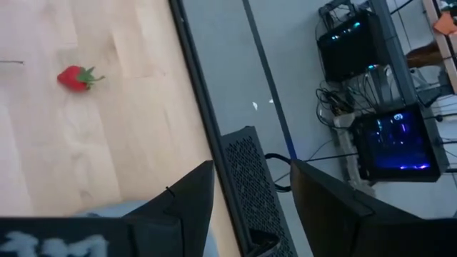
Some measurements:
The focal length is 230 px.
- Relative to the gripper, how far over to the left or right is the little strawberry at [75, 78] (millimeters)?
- Roughly 211 millimeters left for the little strawberry at [75, 78].
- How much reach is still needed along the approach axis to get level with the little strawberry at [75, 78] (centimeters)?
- About 20.7 centimeters along the axis.
